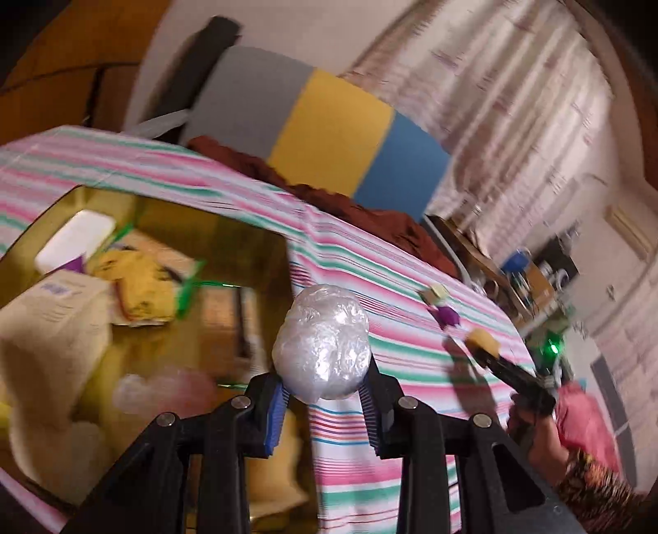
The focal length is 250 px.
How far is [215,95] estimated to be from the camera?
0.677 meters

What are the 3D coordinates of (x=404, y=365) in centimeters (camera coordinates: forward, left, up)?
(29.6, -10.3, -9.9)

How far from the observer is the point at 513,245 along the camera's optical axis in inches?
57.41

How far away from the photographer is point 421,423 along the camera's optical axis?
61 mm

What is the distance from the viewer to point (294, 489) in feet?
0.333

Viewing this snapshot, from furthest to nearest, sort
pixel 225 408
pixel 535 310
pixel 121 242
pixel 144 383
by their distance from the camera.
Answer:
pixel 535 310 → pixel 121 242 → pixel 144 383 → pixel 225 408

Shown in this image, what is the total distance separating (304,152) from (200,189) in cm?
65.1

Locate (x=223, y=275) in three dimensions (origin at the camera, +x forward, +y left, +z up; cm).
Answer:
(25.6, 10.6, 1.1)

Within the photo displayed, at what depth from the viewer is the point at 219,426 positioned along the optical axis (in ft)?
0.201

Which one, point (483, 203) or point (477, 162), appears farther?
point (483, 203)

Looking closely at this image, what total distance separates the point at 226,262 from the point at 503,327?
2.621 ft

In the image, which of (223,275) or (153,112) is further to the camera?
(153,112)

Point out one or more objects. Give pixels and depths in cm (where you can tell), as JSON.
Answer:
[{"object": "beige carton", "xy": [54, 324]}, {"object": "crumpled clear plastic ball", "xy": [323, 343]}, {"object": "yellow packet", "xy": [137, 283], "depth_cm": 14.7}, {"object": "open gold-lined box", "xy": [230, 255], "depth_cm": 27.2}, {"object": "white case", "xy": [76, 240]}]

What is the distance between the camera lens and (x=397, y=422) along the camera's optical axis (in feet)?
0.224

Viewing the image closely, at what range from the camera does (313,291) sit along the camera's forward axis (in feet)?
0.393

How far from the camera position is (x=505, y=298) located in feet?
5.422

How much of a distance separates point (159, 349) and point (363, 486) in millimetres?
204

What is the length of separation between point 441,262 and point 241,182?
0.692m
